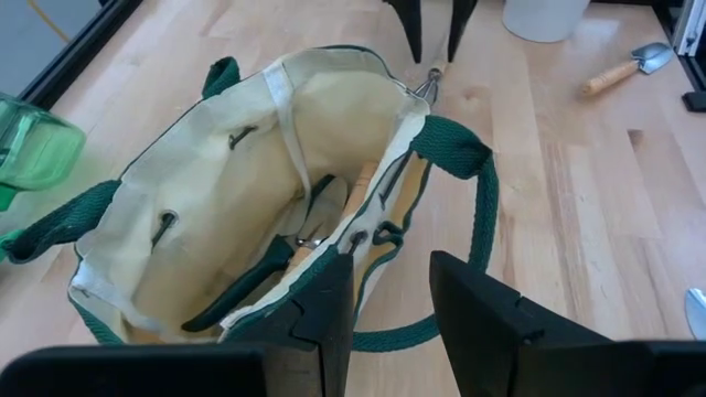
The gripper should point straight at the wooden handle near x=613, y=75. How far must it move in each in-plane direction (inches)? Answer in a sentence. To line the gripper up with the wooden handle near x=613, y=75, it should move 11.0 in right and 2.1 in up.
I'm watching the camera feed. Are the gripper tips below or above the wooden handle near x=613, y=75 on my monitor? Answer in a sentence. In the photo, the gripper tips are below the wooden handle near x=613, y=75.
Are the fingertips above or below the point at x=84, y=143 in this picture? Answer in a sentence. In the picture, the fingertips are below the point at x=84, y=143.
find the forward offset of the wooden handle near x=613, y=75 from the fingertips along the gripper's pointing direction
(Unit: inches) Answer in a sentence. Projected onto the approach axis, the distance from the fingertips to the wooden handle near x=613, y=75 comes to 12.9 in.
